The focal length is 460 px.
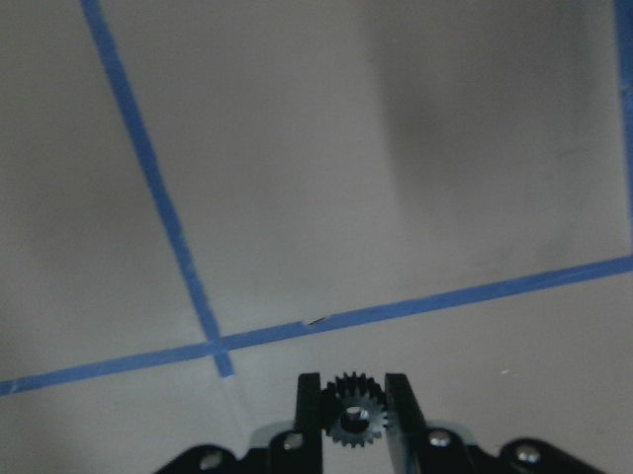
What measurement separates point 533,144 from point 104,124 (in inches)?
8.67

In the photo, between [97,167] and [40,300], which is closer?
[97,167]

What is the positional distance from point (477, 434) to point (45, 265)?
282 mm

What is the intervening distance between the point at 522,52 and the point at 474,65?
0.023m

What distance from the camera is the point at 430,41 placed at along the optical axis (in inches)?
8.65

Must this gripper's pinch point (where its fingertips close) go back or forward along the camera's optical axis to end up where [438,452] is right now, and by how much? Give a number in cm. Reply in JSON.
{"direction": "back", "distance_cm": 5.2}

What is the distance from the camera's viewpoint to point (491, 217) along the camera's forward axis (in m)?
0.246

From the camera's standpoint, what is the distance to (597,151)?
23.2 centimetres

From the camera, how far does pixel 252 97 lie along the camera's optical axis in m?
0.231

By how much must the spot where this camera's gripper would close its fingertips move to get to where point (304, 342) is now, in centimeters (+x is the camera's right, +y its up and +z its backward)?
(-2.0, -0.5, -11.4)

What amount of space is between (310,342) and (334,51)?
0.162 metres

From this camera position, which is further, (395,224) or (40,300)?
(40,300)

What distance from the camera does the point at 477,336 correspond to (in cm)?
26.9

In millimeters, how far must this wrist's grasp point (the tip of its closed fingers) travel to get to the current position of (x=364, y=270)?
106

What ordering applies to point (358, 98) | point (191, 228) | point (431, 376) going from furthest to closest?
1. point (431, 376)
2. point (191, 228)
3. point (358, 98)

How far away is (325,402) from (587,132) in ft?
0.625

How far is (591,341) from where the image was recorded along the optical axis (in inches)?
10.49

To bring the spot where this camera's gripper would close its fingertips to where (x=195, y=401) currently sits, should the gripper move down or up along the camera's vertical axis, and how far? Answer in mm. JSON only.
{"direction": "down", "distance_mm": 47}

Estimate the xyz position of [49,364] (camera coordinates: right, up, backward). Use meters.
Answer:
(-0.168, -0.080, -0.287)

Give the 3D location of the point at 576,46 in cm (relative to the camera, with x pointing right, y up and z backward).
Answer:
(12.2, 9.1, -21.8)

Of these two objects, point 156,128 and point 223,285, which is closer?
point 156,128

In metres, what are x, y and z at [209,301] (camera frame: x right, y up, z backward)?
(-0.064, -0.038, -0.268)

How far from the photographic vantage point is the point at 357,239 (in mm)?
253

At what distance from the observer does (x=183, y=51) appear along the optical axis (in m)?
0.226

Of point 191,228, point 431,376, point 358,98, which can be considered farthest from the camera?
point 431,376

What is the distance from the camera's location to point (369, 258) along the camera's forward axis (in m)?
0.256

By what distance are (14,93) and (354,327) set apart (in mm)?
221
